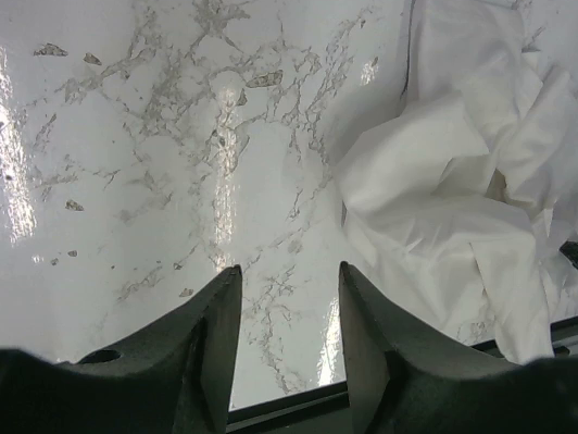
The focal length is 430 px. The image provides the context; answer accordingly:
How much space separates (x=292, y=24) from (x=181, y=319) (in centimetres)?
23.8

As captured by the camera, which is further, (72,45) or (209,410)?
(72,45)

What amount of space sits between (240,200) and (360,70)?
129mm

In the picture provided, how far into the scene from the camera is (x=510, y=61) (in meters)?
0.34

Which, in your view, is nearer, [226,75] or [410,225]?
[226,75]

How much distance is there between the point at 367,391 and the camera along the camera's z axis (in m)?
0.09

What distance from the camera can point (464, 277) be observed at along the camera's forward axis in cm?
37.6

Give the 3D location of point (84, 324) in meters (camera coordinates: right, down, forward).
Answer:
(-0.147, 0.077, 0.303)

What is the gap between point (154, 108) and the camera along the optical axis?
0.871 ft

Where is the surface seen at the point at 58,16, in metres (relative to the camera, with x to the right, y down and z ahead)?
(-0.124, -0.107, 0.227)

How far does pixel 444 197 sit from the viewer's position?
344mm

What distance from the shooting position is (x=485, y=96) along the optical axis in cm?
33.1

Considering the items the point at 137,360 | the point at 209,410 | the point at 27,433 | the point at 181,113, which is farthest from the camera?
the point at 181,113

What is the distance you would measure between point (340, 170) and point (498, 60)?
157mm

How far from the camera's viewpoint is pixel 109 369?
61mm

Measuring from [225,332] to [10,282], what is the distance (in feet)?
0.75

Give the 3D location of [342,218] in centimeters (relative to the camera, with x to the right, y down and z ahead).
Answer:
(4.5, 0.1, 35.9)

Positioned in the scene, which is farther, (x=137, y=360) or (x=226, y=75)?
(x=226, y=75)

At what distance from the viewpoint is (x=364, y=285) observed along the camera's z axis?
4.58 inches

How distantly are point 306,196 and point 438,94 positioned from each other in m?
0.12

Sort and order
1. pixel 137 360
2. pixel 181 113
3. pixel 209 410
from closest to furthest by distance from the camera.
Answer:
1. pixel 137 360
2. pixel 209 410
3. pixel 181 113

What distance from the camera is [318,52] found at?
0.29 metres

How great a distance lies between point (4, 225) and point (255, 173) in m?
0.16
